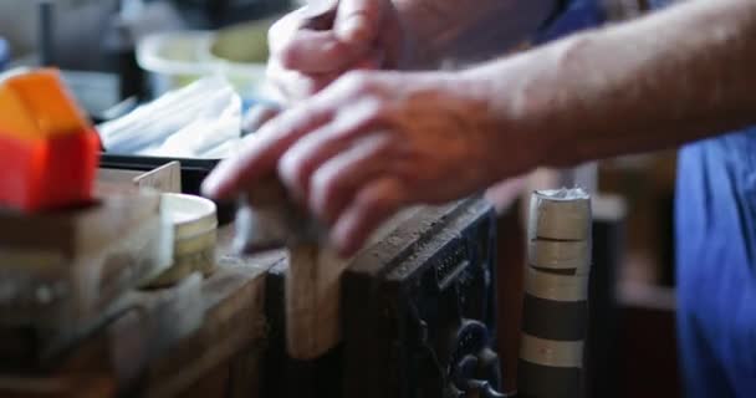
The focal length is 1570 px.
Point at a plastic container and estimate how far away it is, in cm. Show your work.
Pixel: (207, 57)
Endpoints: (137, 60), (266, 55)
Size in pixels = √((266 − 137)² + (60 − 55)²) = 129 px
Physical size ≈ 10.5 cm
Distance = focal length × physical size ÷ size in pixels = 1570 × 10.5 ÷ 129 = 127.8 cm
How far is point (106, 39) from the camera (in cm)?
125.2
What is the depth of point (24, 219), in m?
0.626
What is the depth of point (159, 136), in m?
0.926
